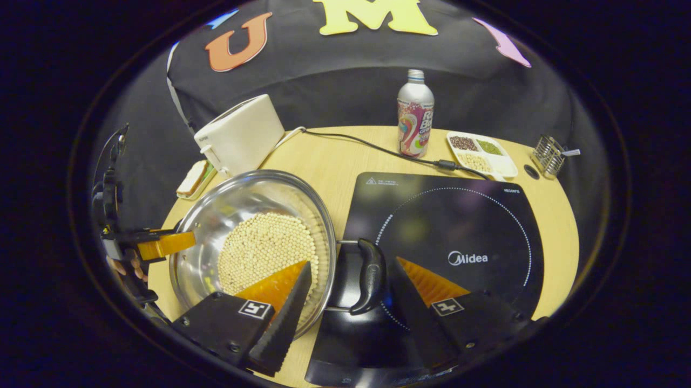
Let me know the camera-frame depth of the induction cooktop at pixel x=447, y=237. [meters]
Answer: 0.158 metres.
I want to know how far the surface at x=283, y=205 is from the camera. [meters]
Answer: 0.224 metres.
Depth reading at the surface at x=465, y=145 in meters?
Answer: 0.307 metres.
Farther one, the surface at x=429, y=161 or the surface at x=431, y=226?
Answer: The surface at x=429, y=161.
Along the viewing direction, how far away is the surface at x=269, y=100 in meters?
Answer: 0.354 metres.
